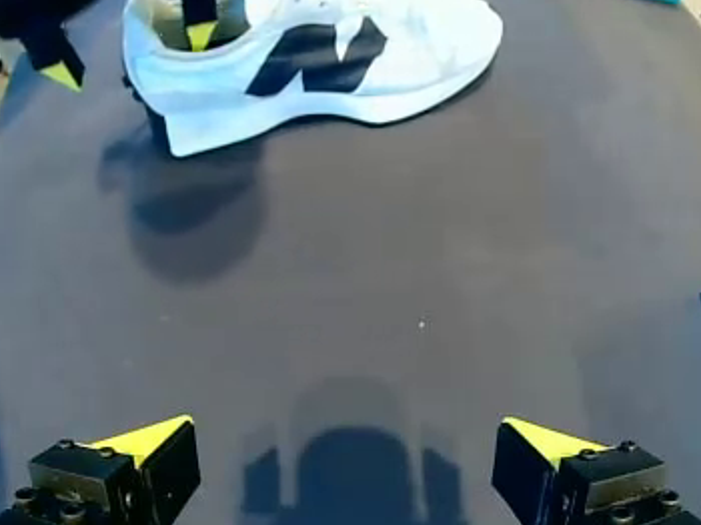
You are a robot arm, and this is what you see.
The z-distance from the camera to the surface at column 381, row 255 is 27.0 centimeters.
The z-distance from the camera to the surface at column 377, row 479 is 22.2 centimeters.
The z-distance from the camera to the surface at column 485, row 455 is 22.6 centimeters.
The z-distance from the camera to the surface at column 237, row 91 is 25.6 centimeters.
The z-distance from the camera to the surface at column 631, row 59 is 35.0 centimeters.
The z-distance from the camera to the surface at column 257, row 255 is 27.1 centimeters.
